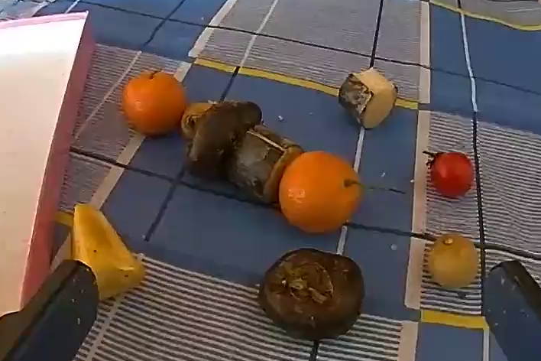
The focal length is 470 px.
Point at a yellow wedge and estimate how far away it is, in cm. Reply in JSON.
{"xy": [105, 252], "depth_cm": 19.1}
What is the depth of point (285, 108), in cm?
31.3
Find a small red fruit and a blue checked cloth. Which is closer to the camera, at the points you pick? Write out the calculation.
Small red fruit: pixel (451, 173), depth ~ 25.5 cm
Blue checked cloth: pixel (529, 64), depth ~ 37.0 cm
Depths: 25.5 < 37.0
Closer: small red fruit
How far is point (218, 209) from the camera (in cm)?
24.9
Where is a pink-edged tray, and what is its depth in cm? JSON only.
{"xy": [63, 141], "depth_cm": 25.3}
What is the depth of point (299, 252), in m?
0.21
